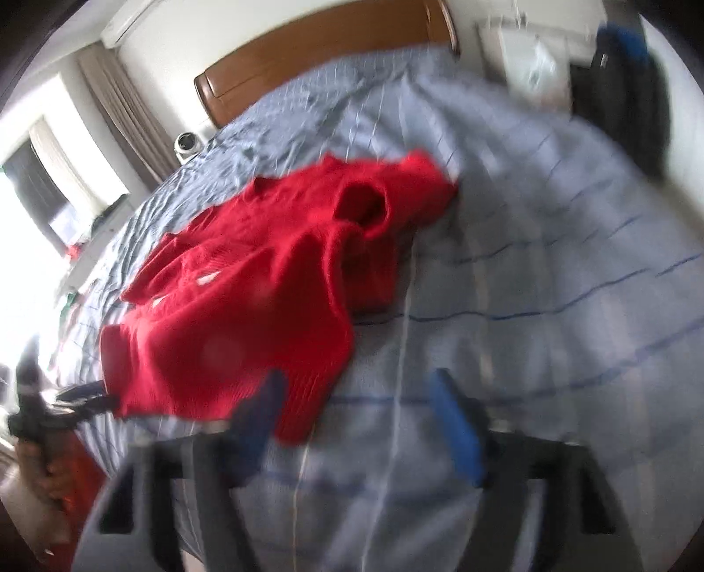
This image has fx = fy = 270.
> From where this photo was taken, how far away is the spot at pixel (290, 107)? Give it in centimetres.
103 cm
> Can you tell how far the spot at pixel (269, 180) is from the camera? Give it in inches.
15 in
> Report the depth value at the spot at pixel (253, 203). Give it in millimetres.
338 mm
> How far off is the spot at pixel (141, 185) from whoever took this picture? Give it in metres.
1.72 m
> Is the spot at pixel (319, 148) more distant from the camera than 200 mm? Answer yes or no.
yes
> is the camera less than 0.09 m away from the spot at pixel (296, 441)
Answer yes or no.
no
